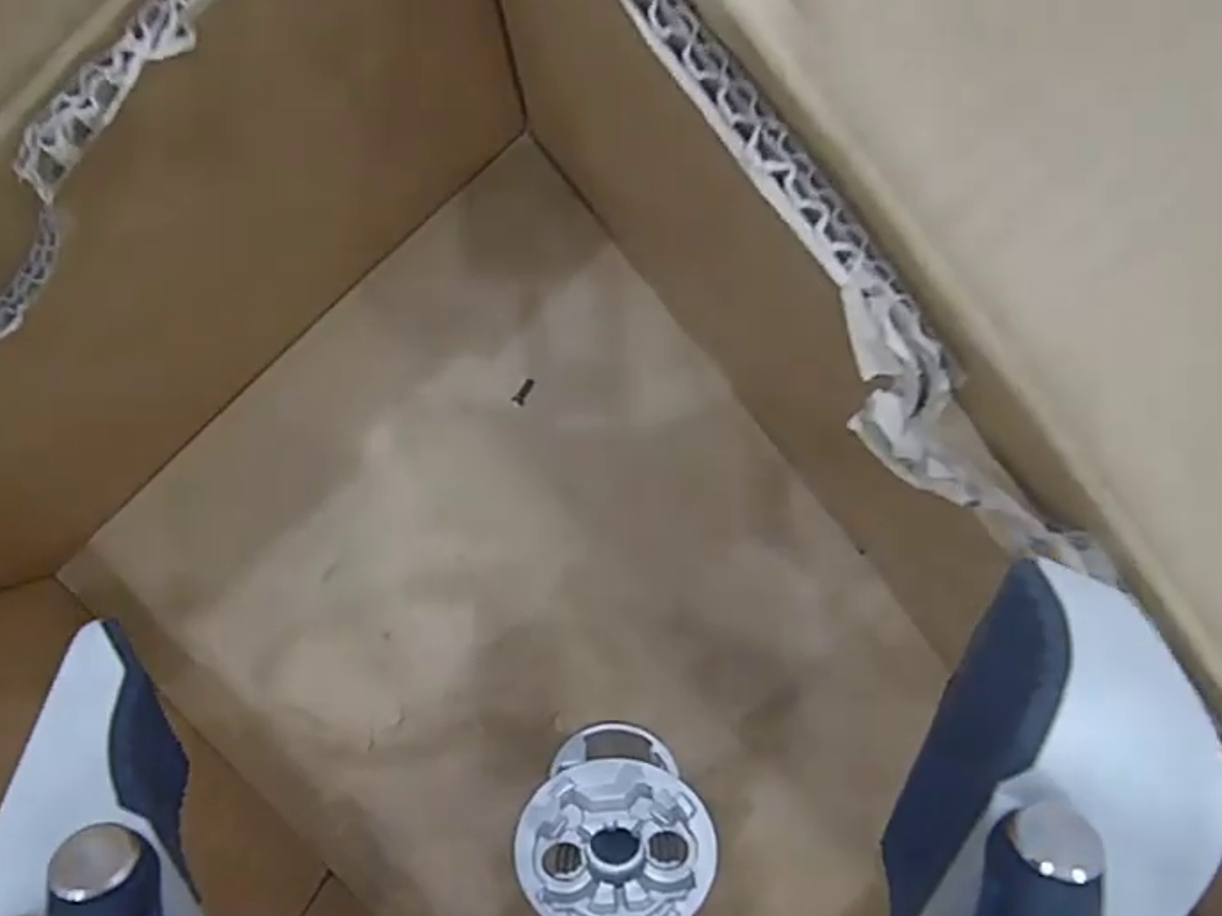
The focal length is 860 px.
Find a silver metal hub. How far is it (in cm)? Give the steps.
Position in the image: (614, 845)
Endpoints: (537, 791), (709, 892)
Size in pixels = √((709 - 537)² + (892 - 791)²) = 199 px
Actual size ≈ 5.7 cm
Distance from the camera = focal length × actual size / size in pixels = 860 × 5.7 / 199 = 24.6 cm
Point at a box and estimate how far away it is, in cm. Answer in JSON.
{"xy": [520, 219], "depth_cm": 27.3}
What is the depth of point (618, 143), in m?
0.187
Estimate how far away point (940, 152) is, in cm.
12.1
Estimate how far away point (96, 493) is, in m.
0.258
